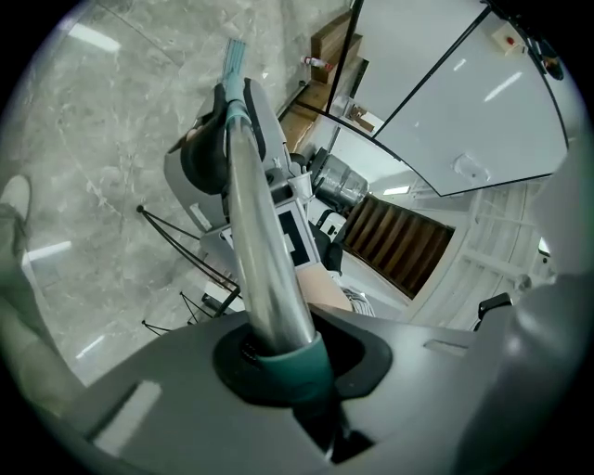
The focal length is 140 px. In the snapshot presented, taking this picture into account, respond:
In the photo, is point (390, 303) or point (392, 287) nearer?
point (390, 303)

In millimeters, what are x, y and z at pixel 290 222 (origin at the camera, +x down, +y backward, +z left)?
(-10, -99, 5)

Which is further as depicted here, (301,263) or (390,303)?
(390,303)

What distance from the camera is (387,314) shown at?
174.1 centimetres

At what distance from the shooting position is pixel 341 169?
2.091m

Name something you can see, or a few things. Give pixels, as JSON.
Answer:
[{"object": "teal collar", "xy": [295, 364]}, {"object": "silver tube", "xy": [260, 242]}]

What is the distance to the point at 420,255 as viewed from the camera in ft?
6.163

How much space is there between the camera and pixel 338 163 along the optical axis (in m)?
2.079

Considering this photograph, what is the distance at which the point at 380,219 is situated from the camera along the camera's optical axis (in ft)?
8.865

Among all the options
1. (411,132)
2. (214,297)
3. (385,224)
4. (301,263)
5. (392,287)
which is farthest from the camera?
(385,224)

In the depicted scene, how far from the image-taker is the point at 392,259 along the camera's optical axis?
7.257 feet

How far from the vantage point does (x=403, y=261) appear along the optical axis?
2.112 meters

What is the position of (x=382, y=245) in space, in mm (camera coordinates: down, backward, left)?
(182, -2441, -1639)

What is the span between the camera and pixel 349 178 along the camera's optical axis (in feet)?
6.963

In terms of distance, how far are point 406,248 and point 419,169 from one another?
169.9 cm

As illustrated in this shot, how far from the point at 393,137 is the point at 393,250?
2.064 metres

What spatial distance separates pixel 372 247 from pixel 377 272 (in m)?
0.588

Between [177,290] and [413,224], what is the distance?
3.345 meters
